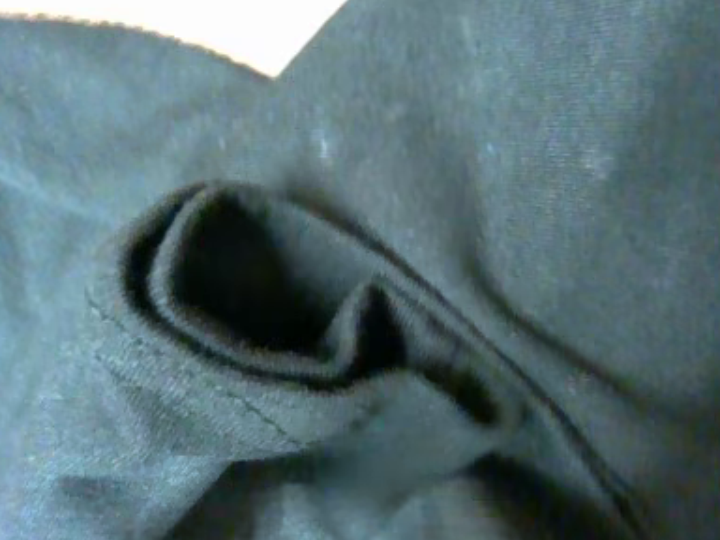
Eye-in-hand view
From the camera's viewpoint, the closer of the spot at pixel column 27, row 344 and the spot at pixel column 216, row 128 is the spot at pixel column 216, row 128.
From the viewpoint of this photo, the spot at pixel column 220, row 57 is 13.2 centimeters away.
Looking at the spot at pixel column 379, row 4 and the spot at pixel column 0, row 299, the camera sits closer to the spot at pixel column 379, row 4.
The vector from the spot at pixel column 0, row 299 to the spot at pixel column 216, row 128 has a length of 10.1 centimeters.
